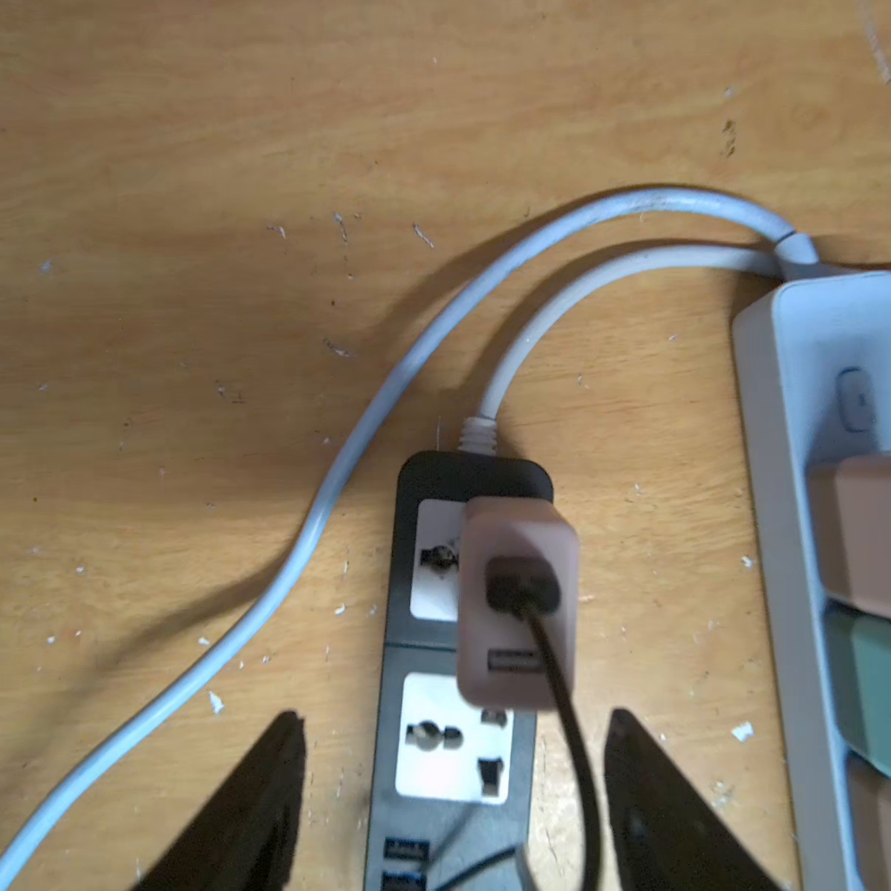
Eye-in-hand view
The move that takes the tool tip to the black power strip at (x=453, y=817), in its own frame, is zero inches to the right, three inches down and one inch forward.
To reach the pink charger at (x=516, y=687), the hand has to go right.
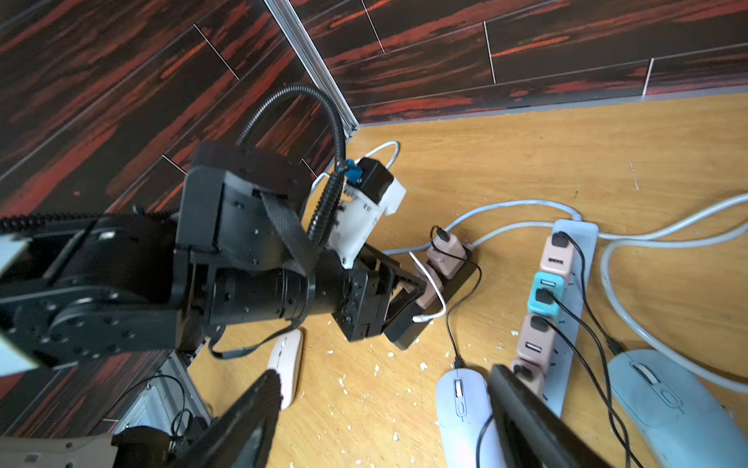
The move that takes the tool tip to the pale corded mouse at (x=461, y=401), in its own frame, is three inches to the right, seven inches down and four inches forward.
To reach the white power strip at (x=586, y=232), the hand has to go right.
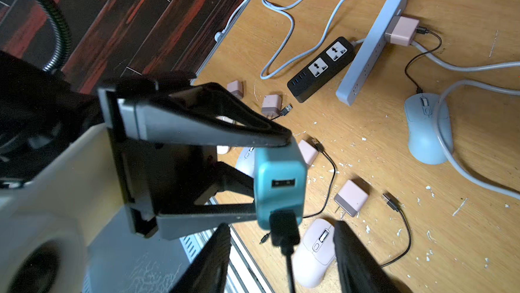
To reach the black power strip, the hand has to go right.
